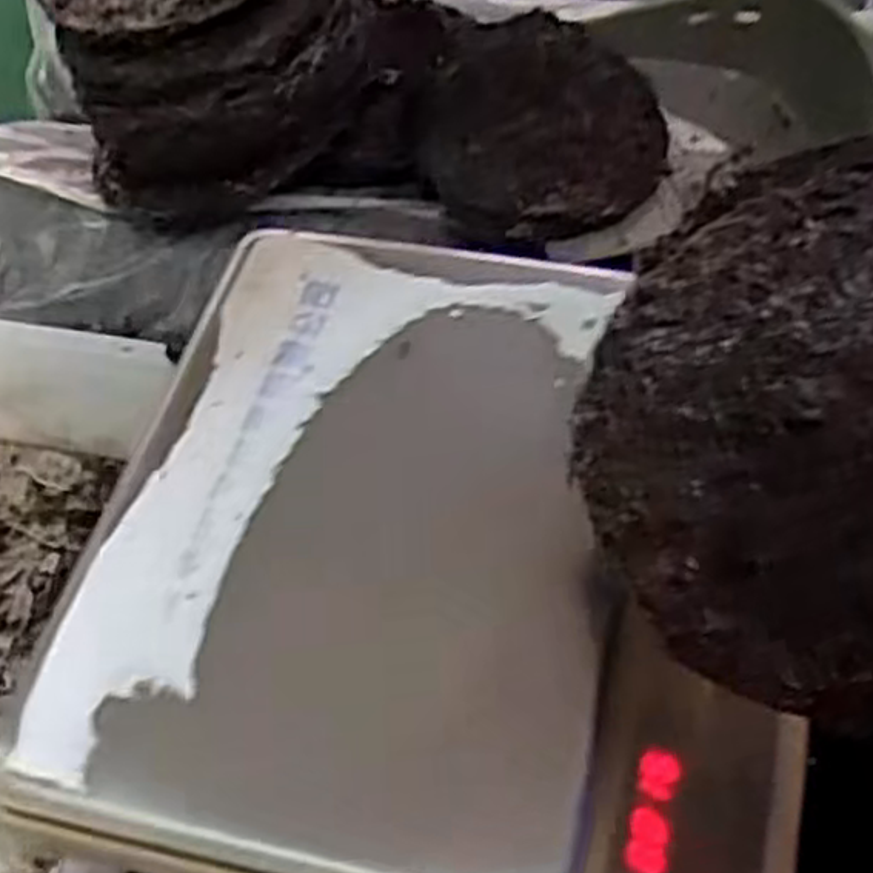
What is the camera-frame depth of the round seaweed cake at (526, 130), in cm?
77.2
